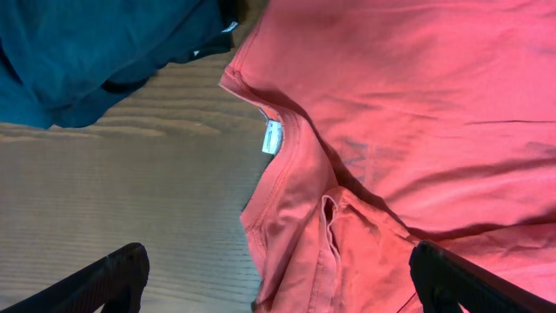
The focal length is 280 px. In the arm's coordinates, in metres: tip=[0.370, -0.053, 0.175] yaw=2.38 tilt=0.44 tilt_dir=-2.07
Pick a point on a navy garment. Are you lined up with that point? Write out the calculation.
Navy garment: pixel (85, 48)
Spot straight below the gripper: (302, 185)
Error right in the image ~ -0.136 m
Error up in the image ~ 0.101 m
Image right, in the arm's axes = (cos(yaw), sin(yaw)) = (cos(2.38), sin(2.38)) = (-0.724, 0.690)
Image up, in the arm's axes = (-sin(yaw), cos(yaw)) = (-0.690, -0.724)
Move = error right * image right + error up * image up = -0.136 * (-0.724, 0.690) + 0.101 * (-0.690, -0.724) = (0.029, -0.167) m
Goal = tip + move = (0.370, -0.053) + (0.029, -0.167) = (0.399, -0.220) m
Length of the move = sqrt(0.029**2 + (-0.167)**2) = 0.169 m
Lined up (within 0.02 m)? 0.169 >= 0.02, so no
